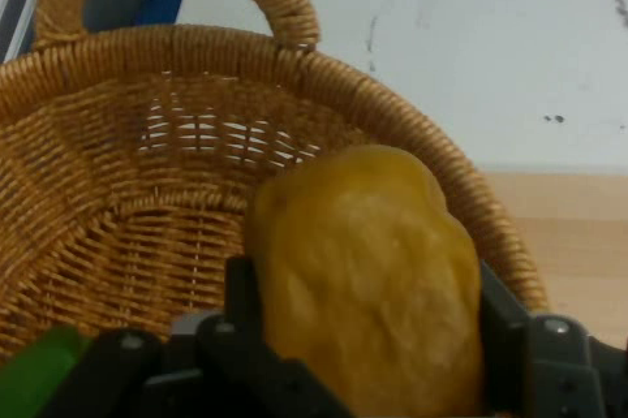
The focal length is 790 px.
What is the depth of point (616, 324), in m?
0.299
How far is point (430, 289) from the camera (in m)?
0.146
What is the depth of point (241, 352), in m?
0.119
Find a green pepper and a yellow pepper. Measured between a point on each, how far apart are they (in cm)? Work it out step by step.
Green pepper: pixel (4, 409), depth ≈ 24.7 cm
Yellow pepper: pixel (370, 280), depth ≈ 14.7 cm
Gap across the image ≈ 11.1 cm
Depth gap = 24.7 - 14.7 = 10.0 cm
Straight-line distance = √(gap across the image² + depth gap²) = √(11.1² + 10.0²) = 14.9 cm
